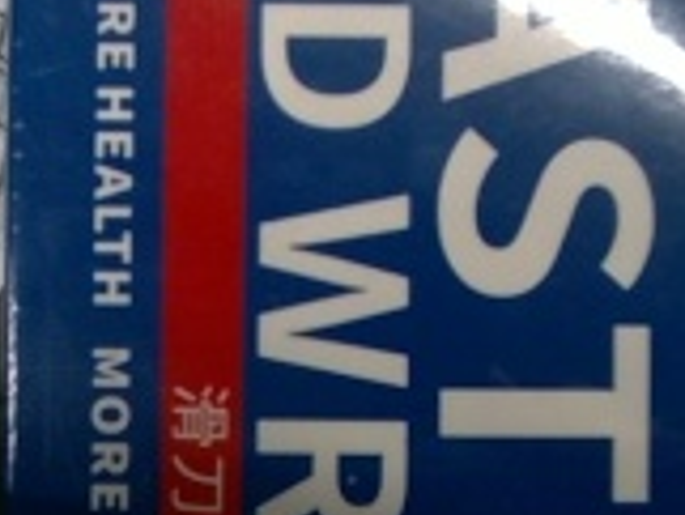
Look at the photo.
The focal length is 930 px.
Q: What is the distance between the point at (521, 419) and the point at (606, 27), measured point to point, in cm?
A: My estimate is 2.5 cm.
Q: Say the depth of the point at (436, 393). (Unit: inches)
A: The point at (436, 393) sits about 2.3 in away.
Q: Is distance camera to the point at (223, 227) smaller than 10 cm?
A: yes
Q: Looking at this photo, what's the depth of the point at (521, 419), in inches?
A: Around 2.3 in.
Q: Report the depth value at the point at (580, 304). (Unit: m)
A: It's roughly 0.058 m from the lens.
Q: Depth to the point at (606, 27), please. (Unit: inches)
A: Depth: 2.3 in.
